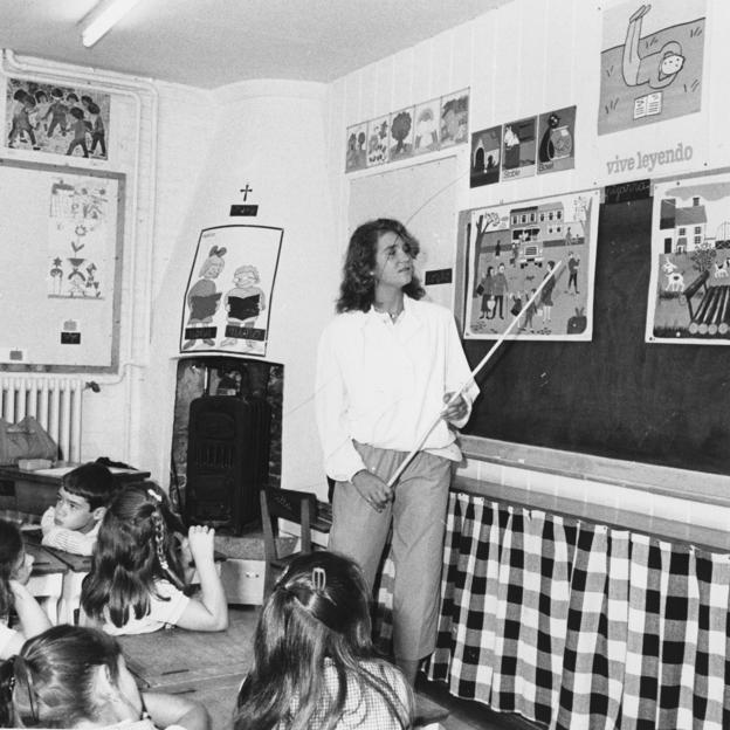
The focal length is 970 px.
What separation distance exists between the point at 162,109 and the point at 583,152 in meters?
2.91

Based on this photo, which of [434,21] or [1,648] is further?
[434,21]

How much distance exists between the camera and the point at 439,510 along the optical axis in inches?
133

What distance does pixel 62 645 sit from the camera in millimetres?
1639

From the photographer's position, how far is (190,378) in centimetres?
540

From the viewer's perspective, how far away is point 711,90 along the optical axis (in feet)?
9.70

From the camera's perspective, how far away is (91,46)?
15.8 ft

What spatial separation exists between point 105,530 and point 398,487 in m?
1.07

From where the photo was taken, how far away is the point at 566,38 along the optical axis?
3.50 metres

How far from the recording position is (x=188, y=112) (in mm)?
5555

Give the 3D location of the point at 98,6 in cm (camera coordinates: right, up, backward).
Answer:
(-117, 158, -429)

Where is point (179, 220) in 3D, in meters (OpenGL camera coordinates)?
(-1.07, 0.83, -5.59)

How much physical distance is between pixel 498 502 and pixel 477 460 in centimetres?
43

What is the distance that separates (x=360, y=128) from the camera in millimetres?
4734

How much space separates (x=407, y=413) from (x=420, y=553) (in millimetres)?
488

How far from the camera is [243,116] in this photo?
5.26 meters

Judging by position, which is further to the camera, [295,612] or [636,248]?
[636,248]

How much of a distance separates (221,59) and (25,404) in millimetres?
2063

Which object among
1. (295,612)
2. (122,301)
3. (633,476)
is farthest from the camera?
(122,301)

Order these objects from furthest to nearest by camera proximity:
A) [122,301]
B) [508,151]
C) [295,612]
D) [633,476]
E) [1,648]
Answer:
1. [122,301]
2. [508,151]
3. [633,476]
4. [1,648]
5. [295,612]

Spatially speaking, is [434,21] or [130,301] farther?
[130,301]

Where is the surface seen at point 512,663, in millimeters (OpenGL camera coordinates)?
(505, -1020, -3316)

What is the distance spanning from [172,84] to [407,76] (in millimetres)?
1697
